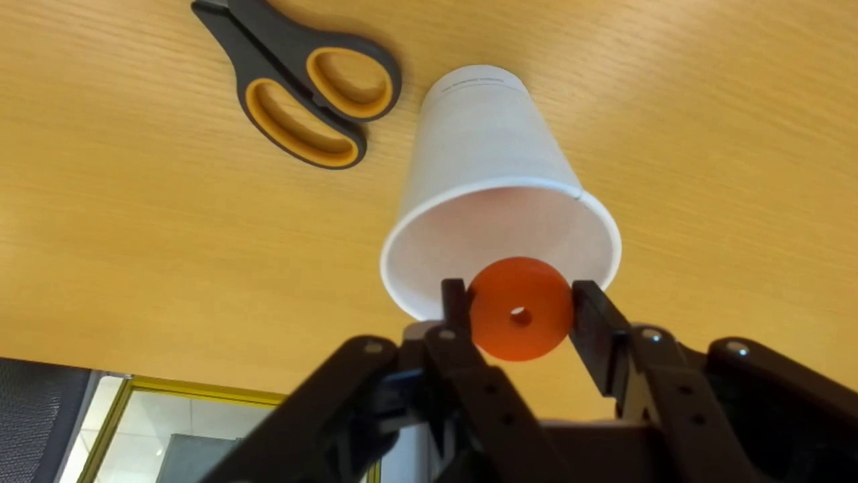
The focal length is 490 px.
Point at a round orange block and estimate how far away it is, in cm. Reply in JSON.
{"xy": [520, 329], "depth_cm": 17.1}
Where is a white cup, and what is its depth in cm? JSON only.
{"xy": [479, 135], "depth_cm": 18.1}
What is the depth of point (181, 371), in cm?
42.7
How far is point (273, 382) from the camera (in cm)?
43.6
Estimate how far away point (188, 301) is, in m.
0.360
